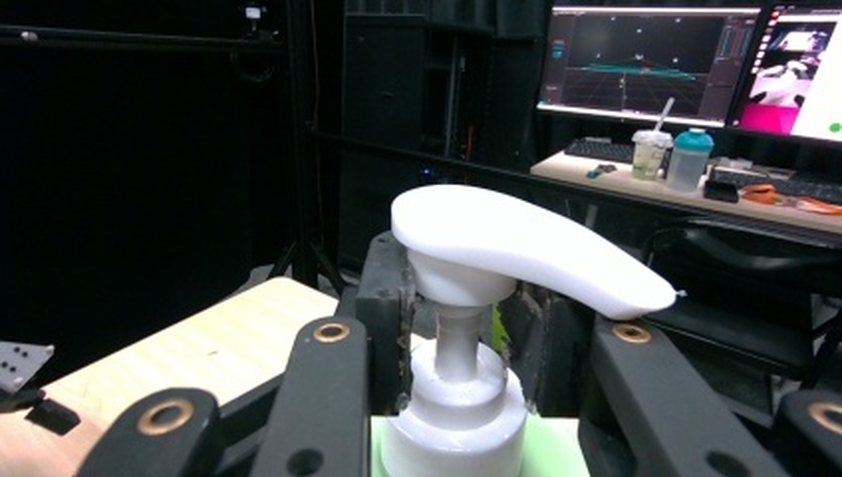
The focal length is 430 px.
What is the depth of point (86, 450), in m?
0.479
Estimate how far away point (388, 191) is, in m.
1.850
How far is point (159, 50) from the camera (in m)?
1.189
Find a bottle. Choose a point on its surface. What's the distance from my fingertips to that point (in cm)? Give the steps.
Where the fingertips would meet: at (454, 263), depth ≈ 11.2 cm
Bottle: at (694, 142), depth ≈ 110.1 cm
Ahead = object depth - fingertip depth = 110.1 - 11.2 = 98.9 cm
Right of the fingertips ≈ 69.4 cm
Down from the fingertips ≈ -25.3 cm
Straight-line distance = √(ahead² + right² + down²) = √(98.9² + 69.4² + (-25.3)²) = 123.4 cm
